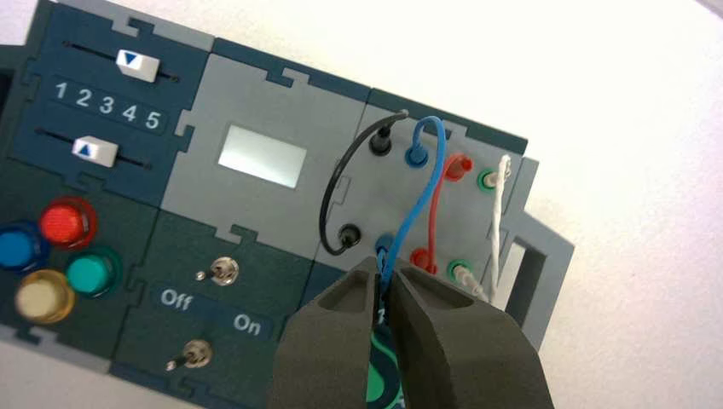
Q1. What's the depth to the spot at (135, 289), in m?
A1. ~0.219 metres.

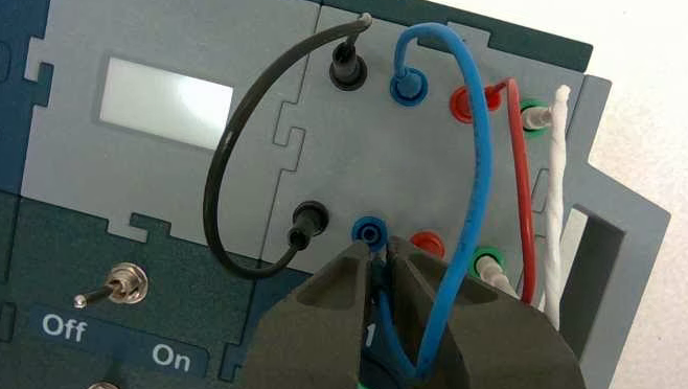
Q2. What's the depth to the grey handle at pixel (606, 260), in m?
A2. ~0.170 metres.

